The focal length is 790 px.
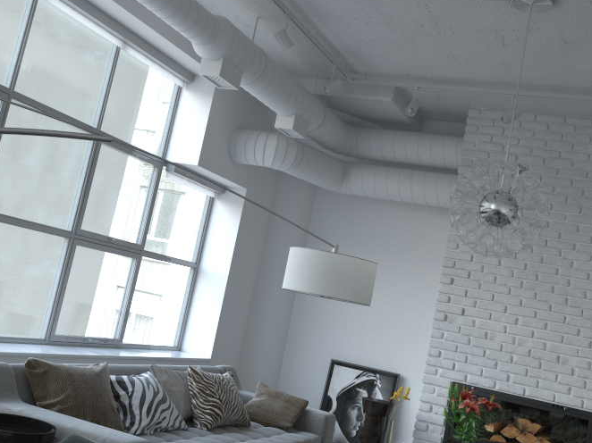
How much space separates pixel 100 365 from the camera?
4152mm

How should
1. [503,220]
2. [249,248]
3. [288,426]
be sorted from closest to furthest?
[503,220]
[288,426]
[249,248]

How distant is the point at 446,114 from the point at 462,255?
1450 millimetres

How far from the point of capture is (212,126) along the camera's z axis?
6634 millimetres

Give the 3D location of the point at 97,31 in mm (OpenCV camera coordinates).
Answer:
(-1406, -1350, 5596)

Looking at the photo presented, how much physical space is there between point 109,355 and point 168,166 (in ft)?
5.54

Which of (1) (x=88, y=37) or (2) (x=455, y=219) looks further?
(1) (x=88, y=37)

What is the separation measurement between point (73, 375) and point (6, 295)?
20107mm

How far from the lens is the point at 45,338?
5653 mm

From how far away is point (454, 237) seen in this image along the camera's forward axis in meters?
6.85

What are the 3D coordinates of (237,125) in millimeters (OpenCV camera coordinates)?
(-520, -855, 7023)

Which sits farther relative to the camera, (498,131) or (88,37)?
(88,37)

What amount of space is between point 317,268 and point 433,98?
3791 millimetres

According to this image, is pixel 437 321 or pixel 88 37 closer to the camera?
pixel 437 321

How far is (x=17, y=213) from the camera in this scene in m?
21.5

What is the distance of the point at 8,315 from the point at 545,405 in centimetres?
1902

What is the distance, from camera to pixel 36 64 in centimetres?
2277

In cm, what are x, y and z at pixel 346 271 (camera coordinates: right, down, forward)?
(23, 23, 361)

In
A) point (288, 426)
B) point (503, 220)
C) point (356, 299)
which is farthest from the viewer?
point (288, 426)

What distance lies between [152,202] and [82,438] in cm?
428

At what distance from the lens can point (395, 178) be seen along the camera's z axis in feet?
23.8

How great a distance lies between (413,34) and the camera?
18.2ft

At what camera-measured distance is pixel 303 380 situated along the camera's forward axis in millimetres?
7770
